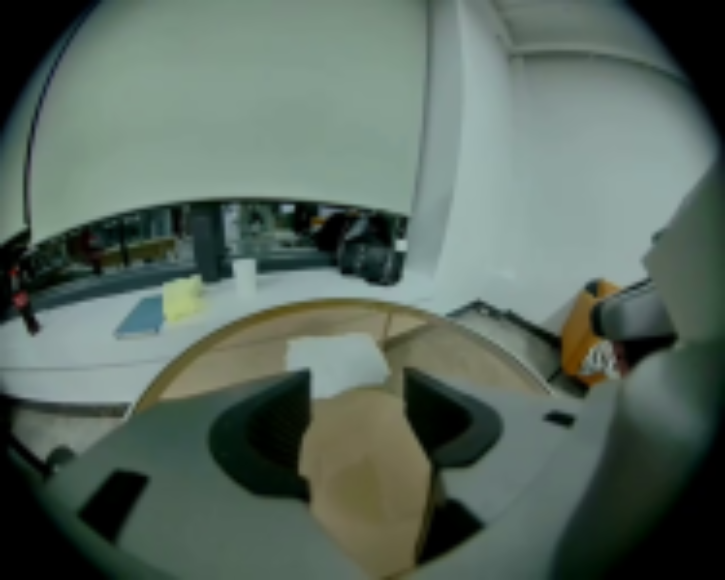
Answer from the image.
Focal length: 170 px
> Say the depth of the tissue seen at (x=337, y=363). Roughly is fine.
8 in
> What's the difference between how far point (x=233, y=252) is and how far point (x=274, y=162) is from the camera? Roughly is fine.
11 in
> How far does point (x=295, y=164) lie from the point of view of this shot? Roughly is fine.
19 in
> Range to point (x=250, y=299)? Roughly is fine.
19 in
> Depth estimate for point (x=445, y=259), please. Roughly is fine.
32 in
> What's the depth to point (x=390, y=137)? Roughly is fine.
23 in
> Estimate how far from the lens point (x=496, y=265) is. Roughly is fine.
52 in
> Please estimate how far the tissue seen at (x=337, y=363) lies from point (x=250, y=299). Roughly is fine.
16 in
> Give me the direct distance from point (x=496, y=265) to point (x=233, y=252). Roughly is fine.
76 in
